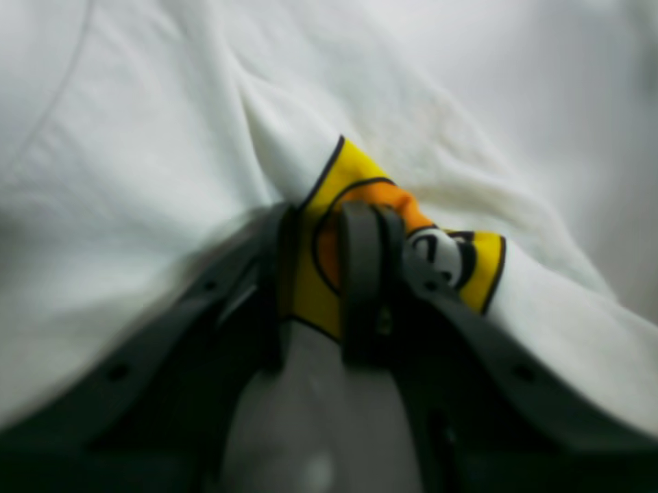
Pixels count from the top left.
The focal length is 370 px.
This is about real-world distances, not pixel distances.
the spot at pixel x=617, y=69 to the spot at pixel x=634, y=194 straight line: 0.047 m.
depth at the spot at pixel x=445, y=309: 0.075 m.
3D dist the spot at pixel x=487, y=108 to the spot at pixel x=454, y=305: 0.091 m.
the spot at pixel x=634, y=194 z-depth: 0.140 m.
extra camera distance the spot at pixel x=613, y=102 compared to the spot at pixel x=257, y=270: 0.052 m.
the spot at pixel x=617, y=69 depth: 0.139 m.
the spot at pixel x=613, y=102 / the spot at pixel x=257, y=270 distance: 0.146 m.
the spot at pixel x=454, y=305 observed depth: 0.077 m.
